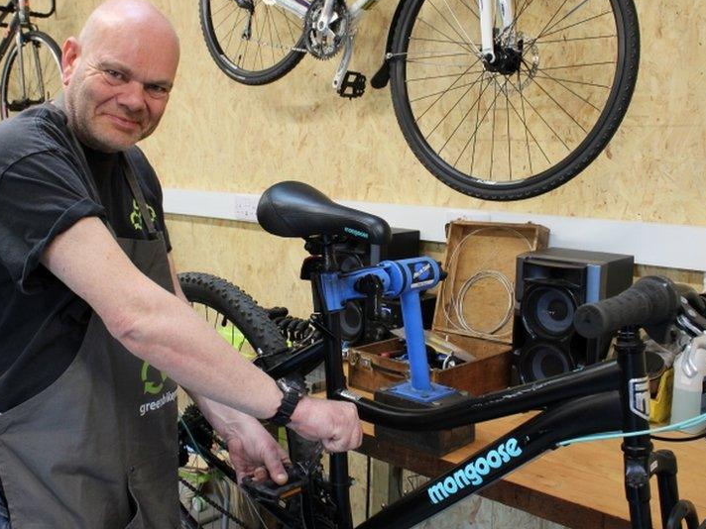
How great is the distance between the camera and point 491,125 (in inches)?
82.0

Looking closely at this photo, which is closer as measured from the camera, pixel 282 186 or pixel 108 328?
pixel 108 328

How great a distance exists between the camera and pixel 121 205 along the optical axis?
4.28 ft

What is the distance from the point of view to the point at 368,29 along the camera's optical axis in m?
2.35

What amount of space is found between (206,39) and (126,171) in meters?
1.56

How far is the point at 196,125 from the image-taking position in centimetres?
307

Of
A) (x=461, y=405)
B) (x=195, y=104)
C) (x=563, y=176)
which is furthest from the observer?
(x=195, y=104)

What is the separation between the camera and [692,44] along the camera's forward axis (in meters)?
1.70

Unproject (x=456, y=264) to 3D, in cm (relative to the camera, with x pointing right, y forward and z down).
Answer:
(30, 202, 0)

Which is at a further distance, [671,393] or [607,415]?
[671,393]

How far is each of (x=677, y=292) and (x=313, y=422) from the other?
0.56 metres

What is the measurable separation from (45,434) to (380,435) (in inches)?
26.3

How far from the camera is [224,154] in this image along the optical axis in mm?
2958

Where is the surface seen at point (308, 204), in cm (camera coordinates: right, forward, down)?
(-9, 137, -12)

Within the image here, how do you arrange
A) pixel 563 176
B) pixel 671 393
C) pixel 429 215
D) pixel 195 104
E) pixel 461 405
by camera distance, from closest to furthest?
pixel 461 405, pixel 671 393, pixel 563 176, pixel 429 215, pixel 195 104

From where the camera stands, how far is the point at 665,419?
1503 millimetres

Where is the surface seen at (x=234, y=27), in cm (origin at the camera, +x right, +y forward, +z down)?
(-49, 287, -98)

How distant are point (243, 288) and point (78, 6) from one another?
6.10 feet

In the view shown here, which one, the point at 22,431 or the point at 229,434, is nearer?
the point at 22,431

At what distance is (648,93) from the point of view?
178 cm

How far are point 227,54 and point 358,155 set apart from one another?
33.8 inches

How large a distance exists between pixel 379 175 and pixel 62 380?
1.46m

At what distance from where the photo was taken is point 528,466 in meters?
1.34
